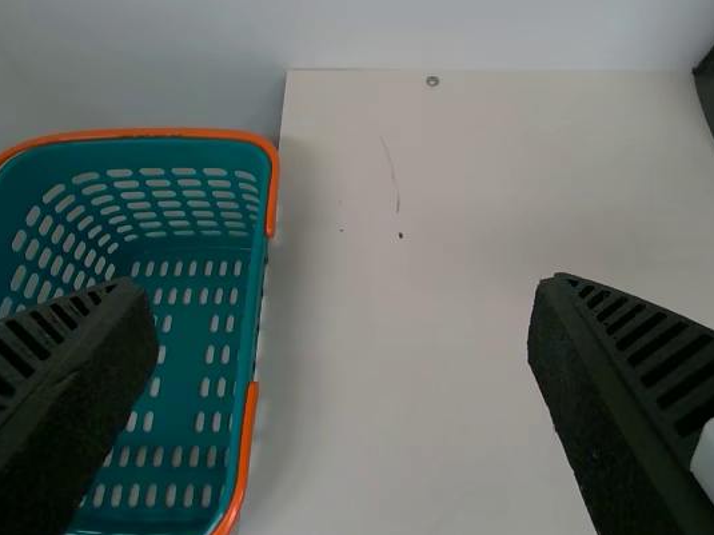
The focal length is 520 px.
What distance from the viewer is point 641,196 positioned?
0.51 metres

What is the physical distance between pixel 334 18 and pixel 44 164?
0.32 metres

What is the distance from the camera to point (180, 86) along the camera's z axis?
0.63 metres

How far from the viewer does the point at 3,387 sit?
3.30 inches

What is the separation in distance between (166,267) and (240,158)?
212 mm

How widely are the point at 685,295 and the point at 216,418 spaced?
1.574 feet

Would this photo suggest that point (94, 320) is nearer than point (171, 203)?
Yes

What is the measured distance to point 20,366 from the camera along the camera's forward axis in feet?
0.28

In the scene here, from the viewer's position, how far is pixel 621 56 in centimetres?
57.1

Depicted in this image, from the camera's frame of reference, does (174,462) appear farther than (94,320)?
Yes

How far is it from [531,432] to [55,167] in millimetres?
505

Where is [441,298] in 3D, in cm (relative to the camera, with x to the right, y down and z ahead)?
(7.6, 2.7, 46.9)

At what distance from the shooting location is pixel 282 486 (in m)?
0.41

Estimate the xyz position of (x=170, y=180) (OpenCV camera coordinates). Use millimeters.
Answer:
(-200, -94, 563)

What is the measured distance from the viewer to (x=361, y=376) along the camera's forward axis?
441 mm

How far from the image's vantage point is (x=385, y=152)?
1.786 ft

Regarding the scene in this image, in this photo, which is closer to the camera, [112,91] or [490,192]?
[490,192]
